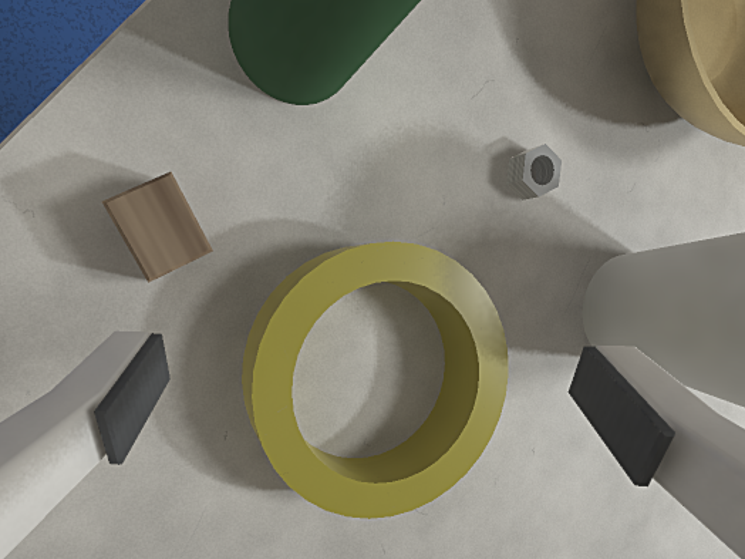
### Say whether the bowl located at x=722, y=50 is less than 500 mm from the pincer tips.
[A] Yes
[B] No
A

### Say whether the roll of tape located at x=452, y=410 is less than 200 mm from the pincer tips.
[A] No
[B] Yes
B

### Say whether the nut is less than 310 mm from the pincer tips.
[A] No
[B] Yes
B

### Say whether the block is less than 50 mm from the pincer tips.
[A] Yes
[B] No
B

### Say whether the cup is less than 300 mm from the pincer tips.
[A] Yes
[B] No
A

